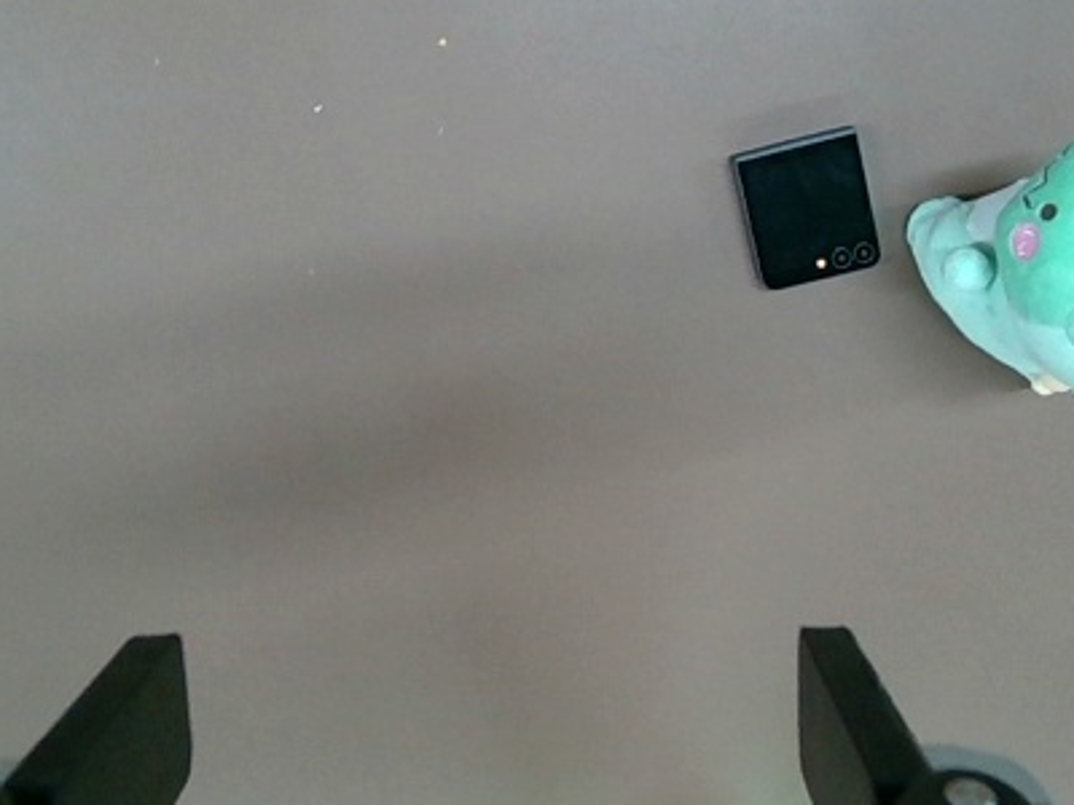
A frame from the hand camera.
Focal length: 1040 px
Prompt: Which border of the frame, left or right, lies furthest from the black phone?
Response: left

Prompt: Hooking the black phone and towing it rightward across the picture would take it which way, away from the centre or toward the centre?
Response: away from the centre

